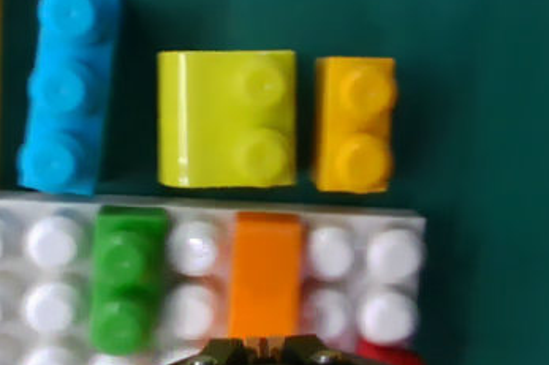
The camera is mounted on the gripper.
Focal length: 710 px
the green brick seen at 127,280 estimated length (cm) = 7
the green brick seen at 127,280 to the orange brick seen at 266,272 straight line (cm) = 6
estimated depth of the orange brick seen at 266,272 (cm) = 33
